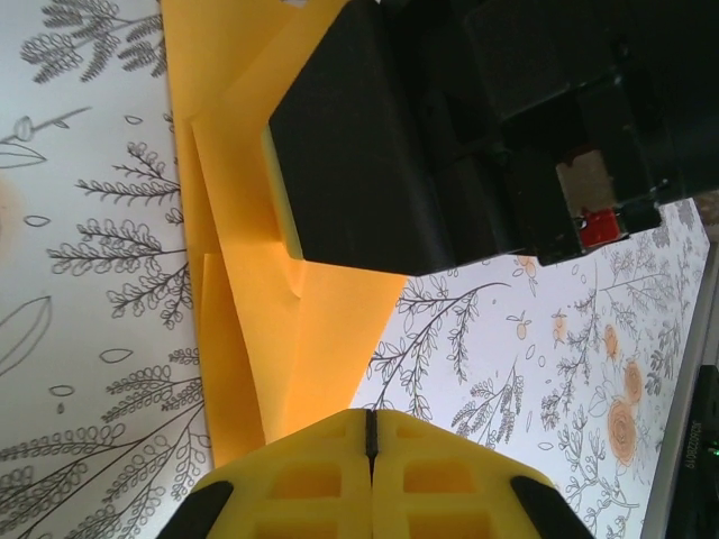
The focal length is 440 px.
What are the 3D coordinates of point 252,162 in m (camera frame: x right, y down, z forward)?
(-0.035, -0.034, 0.138)

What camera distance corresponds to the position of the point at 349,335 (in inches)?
6.06

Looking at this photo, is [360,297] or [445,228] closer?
[445,228]

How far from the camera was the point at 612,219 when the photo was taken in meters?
0.08

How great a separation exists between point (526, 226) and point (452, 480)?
0.05 meters

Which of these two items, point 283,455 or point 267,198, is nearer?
point 283,455

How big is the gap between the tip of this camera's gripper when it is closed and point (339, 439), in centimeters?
1.8

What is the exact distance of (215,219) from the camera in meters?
0.13

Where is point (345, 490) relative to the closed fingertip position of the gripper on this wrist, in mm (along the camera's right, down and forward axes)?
(-4, -3, -32)

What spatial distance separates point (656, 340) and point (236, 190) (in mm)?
348

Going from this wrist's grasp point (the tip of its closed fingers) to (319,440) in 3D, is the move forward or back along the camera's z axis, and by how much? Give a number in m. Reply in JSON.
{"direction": "back", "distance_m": 0.018}

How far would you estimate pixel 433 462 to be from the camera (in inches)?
2.77

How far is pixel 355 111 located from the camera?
91 millimetres

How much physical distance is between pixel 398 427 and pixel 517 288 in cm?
16.5

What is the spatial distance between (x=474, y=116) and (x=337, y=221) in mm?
35

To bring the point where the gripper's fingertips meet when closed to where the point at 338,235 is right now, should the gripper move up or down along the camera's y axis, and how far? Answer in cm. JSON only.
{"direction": "up", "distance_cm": 4.2}

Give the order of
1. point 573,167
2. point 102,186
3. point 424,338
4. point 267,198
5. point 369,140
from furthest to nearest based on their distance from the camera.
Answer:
point 424,338 → point 267,198 → point 102,186 → point 369,140 → point 573,167

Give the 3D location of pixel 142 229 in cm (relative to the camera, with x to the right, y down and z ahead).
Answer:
(-6.0, -1.1, 11.8)

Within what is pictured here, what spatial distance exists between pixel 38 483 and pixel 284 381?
0.06m

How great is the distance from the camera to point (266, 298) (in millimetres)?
135

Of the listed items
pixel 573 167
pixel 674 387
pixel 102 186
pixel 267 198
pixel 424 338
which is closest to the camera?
pixel 573 167

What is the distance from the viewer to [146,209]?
0.12 metres

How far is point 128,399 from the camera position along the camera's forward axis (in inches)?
4.27

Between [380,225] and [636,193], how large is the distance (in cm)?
4.5

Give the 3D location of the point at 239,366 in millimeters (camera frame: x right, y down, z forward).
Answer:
(-36, 28, 127)

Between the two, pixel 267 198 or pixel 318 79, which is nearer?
pixel 318 79

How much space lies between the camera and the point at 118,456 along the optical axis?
105 millimetres
